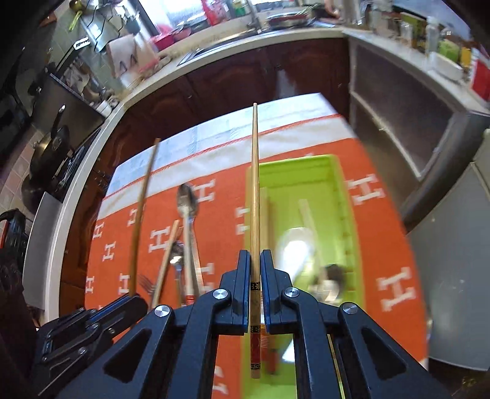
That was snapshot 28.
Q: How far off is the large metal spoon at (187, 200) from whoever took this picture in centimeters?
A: 29.9
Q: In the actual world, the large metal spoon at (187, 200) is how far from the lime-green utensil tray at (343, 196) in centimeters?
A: 23.5
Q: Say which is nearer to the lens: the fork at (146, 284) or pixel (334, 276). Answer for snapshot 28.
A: pixel (334, 276)
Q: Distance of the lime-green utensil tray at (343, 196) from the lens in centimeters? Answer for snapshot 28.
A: 21.0
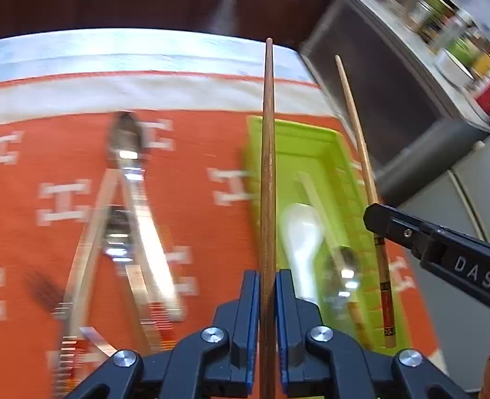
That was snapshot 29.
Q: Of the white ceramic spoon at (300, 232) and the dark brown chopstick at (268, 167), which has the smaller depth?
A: dark brown chopstick
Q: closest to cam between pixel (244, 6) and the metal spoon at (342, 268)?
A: metal spoon at (342, 268)
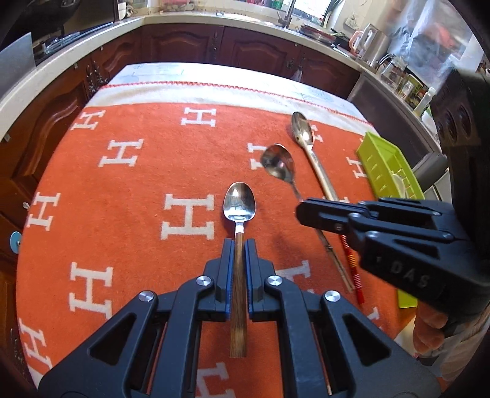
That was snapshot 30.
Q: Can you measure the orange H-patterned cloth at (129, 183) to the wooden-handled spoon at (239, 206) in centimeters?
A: 11.5
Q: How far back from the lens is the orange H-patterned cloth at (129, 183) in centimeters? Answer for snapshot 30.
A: 16.8
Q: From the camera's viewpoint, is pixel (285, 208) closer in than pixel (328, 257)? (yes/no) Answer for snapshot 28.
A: no
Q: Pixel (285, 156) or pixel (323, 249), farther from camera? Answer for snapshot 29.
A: pixel (285, 156)
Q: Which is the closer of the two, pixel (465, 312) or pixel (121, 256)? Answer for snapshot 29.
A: pixel (121, 256)
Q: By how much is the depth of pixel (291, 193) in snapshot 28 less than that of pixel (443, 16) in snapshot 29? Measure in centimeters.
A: 38.9
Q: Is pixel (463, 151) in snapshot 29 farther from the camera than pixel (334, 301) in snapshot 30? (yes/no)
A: yes
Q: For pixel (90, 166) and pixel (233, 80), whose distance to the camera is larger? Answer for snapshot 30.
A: pixel (233, 80)
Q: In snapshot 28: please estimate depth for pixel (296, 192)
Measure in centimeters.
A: 26.8
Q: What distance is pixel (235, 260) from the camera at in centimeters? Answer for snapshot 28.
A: 24.8
